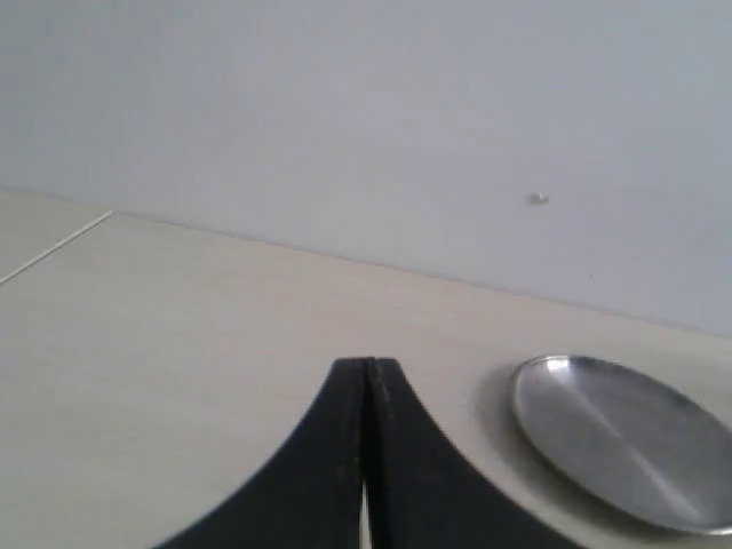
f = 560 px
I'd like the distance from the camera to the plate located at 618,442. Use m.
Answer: 0.476 m.
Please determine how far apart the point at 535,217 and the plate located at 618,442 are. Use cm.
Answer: 28.0 cm.
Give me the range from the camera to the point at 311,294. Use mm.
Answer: 615 mm.
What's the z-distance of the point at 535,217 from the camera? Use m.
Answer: 0.673 m.
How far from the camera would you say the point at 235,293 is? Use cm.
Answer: 58.7 cm.
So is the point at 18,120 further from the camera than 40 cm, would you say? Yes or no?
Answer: Yes.
